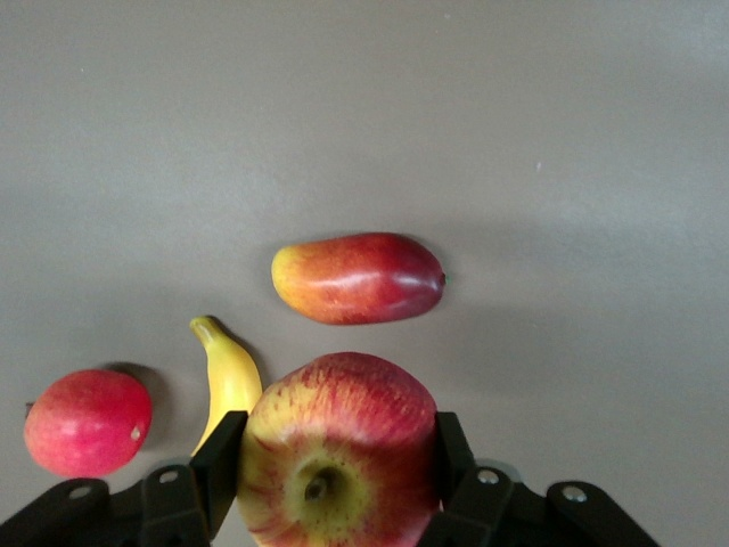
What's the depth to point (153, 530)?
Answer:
around 8.5 cm
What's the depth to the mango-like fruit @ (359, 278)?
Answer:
around 29.2 cm
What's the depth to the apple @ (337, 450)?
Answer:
around 13.2 cm
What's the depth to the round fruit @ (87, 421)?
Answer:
around 29.7 cm
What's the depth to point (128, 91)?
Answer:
around 33.1 cm
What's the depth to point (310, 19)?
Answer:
around 32.2 cm
